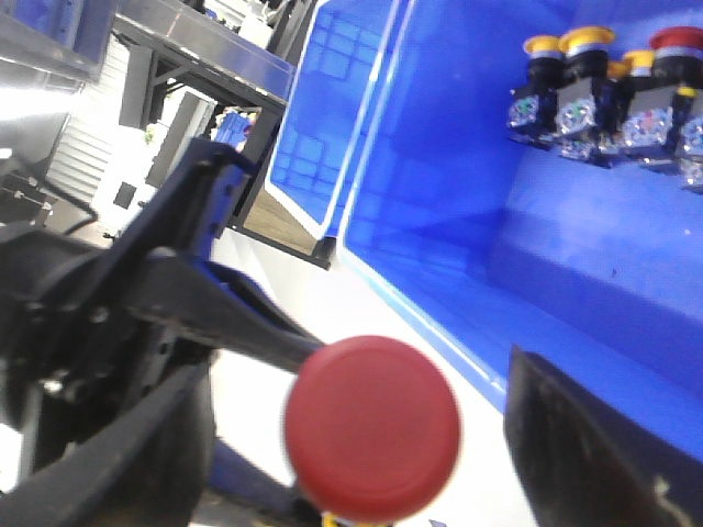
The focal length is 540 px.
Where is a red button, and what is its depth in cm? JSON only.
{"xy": [371, 414], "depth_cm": 11.2}
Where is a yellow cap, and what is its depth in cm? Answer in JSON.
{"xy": [589, 33], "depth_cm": 40.2}
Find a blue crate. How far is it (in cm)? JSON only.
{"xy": [501, 244], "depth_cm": 54.1}
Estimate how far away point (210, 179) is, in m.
0.20
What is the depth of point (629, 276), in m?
0.40
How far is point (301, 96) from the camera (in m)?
0.92
